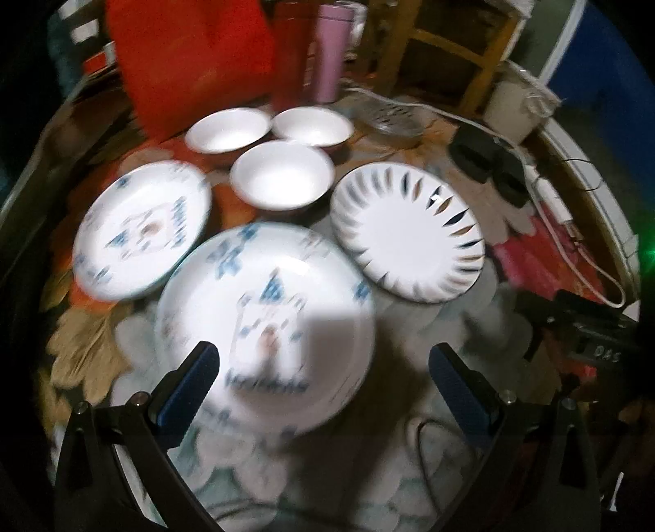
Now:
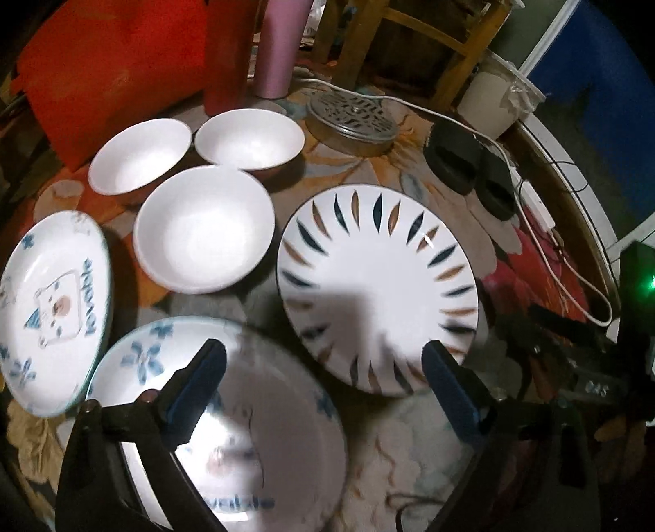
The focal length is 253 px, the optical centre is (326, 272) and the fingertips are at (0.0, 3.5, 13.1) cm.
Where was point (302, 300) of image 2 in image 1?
[347, 231]
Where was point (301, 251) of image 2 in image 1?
[347, 202]
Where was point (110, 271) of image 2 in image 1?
[209, 199]
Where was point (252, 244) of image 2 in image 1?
[316, 190]
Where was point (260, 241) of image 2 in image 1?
[322, 186]
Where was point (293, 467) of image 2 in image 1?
[330, 351]
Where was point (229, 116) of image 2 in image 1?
[295, 111]
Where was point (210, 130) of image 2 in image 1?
[282, 119]
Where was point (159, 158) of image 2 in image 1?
[246, 133]
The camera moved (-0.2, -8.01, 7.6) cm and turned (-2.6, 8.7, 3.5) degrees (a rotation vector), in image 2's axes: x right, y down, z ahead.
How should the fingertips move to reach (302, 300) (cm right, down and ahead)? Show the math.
Same point in image 1: (347, 231)
Lens distortion: small
Corrected for the turn = (347, 231) rotated by (2.6, -8.7, -3.5) degrees = (306, 219)
Shift in y = 219 - 300 = -81 px
Pixels from centre = 219 - 272 = -53 px
Depth = (focal length * move down - pixels from centre * move ahead) / shift = (253 * (-8.01) - (-53) * 7.6) / (-81) = (-2026.53 - (-402.8)) / (-81) = -1623.73 / (-81) = 20.0 cm
Right of the camera = (x - centre x) * depth / focal length = (302 - 326) * 20.0 / 253 = -1.9 cm
Down from the camera = (y - centre y) * depth / focal length = (300 - 272) * 20.0 / 253 = 2.2 cm
From the fingertips = (right, down, depth) - fingertips = (-1.9, 2.2, 20.0) - (0.0, 3.5, 13.1) = (-1.9, -1.3, 6.9) cm
Between the fingers? no
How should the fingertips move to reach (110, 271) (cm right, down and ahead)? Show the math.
Same point in image 1: (209, 199)
Lens distortion: too large to triangulate
Depth: about 13.7 cm
Right of the camera: about -16.1 cm
Down from the camera: about -0.1 cm
From the fingertips = (right, down, depth) - fingertips = (-16.1, -0.1, 13.7) - (0.0, 3.5, 13.1) = (-16.1, -3.6, 0.6) cm
Between the fingers? no
